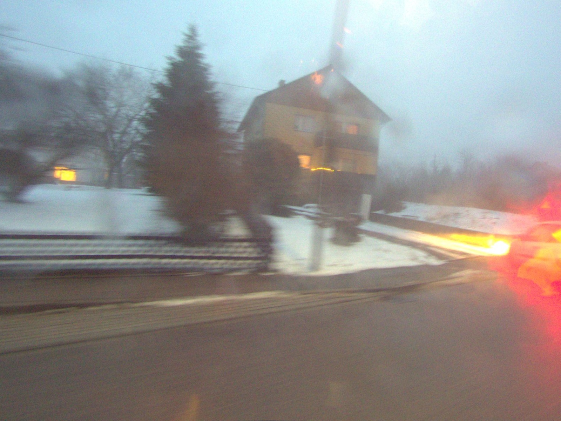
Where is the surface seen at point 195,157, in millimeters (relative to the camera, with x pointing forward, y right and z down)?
(7972, -1993, -1190)

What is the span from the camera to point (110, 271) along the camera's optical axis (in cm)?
632

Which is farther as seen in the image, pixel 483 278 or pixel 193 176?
pixel 483 278

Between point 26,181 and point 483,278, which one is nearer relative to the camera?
point 483,278

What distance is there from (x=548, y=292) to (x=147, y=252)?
27.7ft

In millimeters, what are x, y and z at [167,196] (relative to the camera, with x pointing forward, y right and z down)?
(7958, -2630, -310)

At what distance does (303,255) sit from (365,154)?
21.1m

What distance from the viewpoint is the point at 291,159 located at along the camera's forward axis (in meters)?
14.2

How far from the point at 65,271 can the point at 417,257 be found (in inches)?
343

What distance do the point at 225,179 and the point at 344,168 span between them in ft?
85.6

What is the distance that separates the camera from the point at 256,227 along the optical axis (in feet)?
30.7

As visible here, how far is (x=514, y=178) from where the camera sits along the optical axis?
2041cm

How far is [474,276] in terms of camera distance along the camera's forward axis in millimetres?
8235

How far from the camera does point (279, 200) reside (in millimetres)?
14085

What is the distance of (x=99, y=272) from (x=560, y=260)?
9.41 meters

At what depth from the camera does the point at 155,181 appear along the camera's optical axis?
747cm

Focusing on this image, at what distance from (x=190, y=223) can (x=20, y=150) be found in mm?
5843

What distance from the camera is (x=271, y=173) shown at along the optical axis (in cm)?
1384

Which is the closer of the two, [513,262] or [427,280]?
[427,280]

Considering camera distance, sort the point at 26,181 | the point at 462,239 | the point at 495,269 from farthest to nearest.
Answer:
the point at 462,239 > the point at 26,181 > the point at 495,269

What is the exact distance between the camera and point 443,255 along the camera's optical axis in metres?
11.1

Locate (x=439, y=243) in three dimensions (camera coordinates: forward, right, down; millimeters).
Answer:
(13817, 6270, 1243)

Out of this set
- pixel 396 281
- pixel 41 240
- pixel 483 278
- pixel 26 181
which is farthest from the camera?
pixel 26 181
